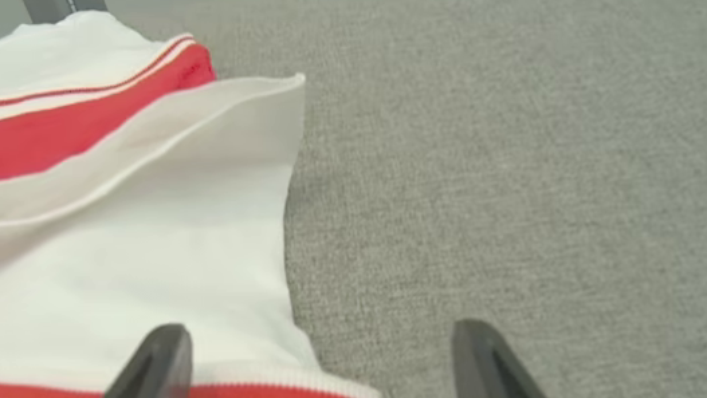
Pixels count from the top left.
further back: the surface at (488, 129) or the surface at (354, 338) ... surface at (488, 129)
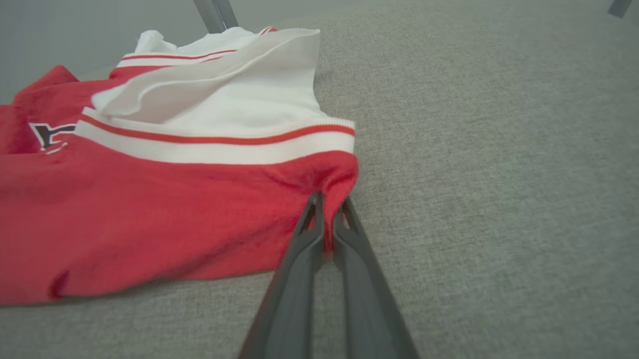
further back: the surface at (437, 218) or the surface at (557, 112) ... surface at (557, 112)
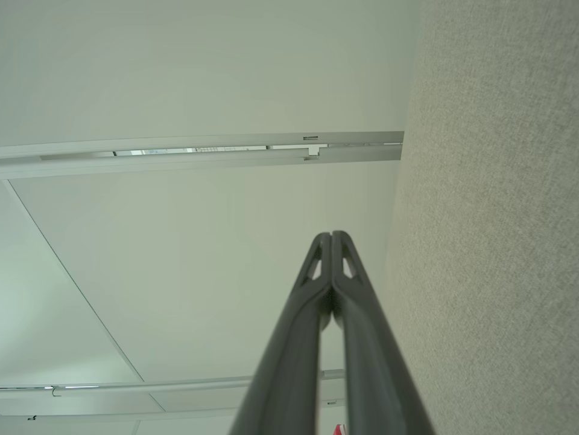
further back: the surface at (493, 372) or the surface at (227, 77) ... surface at (227, 77)
